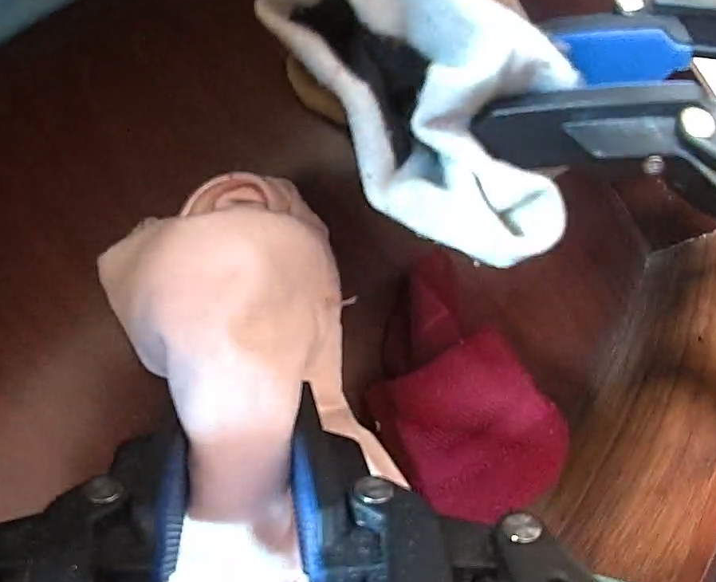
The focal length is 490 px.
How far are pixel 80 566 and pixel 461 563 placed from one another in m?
0.05

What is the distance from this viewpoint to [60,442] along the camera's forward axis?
0.09 m

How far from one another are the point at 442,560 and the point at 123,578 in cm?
4.5

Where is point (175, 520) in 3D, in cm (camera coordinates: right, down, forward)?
(-2.8, 3.8, 6.9)

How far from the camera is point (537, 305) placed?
155 millimetres

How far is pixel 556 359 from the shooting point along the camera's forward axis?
15.5 cm

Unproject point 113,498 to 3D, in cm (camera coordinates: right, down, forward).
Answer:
(-3.6, 3.3, 6.4)

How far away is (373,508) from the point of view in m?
0.07

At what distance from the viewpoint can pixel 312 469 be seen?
8.0 centimetres

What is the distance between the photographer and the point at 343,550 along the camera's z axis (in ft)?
0.22

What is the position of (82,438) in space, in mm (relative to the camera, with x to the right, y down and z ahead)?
(-60, 34, 92)

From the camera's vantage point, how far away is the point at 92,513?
2.33 inches

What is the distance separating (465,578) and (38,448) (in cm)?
9.1

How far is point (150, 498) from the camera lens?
0.224ft

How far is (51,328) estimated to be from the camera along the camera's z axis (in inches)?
3.72
